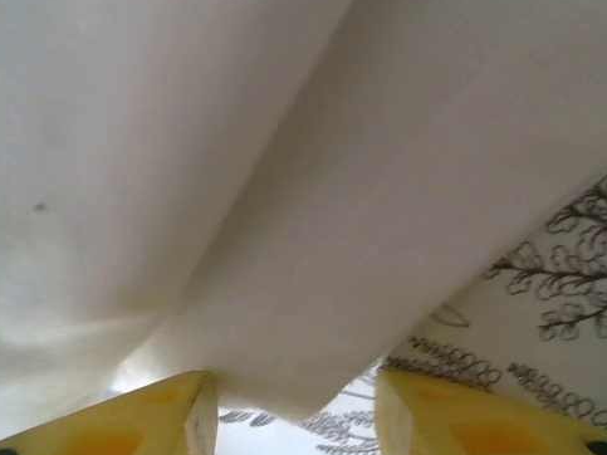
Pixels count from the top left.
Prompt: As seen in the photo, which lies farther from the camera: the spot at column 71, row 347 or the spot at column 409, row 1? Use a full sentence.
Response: Ranking the spot at column 71, row 347 and the spot at column 409, row 1 by depth, the farther comes out as the spot at column 71, row 347.

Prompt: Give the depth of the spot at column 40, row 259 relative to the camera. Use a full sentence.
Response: From the viewpoint of this photo, the spot at column 40, row 259 is 9.4cm away.

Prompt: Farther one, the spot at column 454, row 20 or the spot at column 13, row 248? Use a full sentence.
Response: Of the pair the spot at column 454, row 20 and the spot at column 13, row 248, the one farther out is the spot at column 13, row 248.

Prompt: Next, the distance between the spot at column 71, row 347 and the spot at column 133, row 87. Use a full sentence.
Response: Measured in 3D, the distance from the spot at column 71, row 347 to the spot at column 133, row 87 is 6.4cm.

